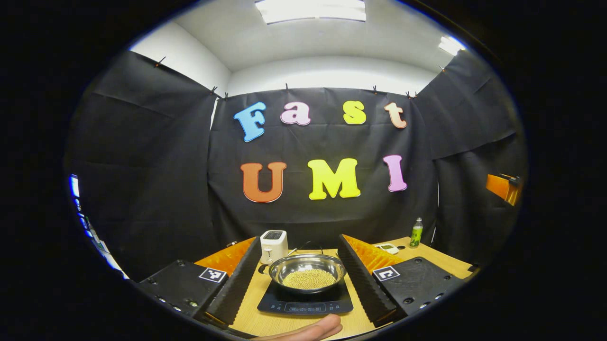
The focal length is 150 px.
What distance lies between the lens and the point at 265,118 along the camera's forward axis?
3.499ft

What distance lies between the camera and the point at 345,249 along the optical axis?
0.125 meters

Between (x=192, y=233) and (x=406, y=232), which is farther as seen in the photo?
(x=406, y=232)

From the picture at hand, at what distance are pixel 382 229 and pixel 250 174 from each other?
38.18 inches

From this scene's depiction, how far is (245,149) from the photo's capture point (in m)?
0.998

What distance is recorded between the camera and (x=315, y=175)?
0.966m

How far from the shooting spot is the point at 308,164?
3.235 ft

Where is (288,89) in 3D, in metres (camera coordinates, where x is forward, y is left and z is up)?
(1.124, 0.117, 0.814)

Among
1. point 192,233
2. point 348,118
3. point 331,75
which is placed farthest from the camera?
point 331,75

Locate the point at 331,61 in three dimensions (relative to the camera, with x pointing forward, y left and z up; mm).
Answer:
(1757, -464, 2022)

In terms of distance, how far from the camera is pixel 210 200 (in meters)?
0.871

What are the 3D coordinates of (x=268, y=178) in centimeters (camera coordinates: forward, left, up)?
(96.4, 22.0, -4.1)

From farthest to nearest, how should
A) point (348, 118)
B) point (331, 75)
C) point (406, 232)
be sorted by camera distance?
point (331, 75) > point (348, 118) > point (406, 232)

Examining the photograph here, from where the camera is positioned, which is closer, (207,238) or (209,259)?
(209,259)

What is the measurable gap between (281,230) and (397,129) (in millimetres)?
1181

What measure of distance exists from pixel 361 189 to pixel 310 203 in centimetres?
34.4

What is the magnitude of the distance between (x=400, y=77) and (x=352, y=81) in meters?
0.988

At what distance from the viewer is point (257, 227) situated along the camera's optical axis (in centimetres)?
89.6

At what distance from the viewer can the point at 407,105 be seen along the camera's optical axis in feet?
3.407

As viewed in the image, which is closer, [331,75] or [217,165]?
[217,165]

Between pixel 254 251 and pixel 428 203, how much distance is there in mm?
1218

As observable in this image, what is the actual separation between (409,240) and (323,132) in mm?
1013

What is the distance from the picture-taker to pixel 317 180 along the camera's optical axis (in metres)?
0.958
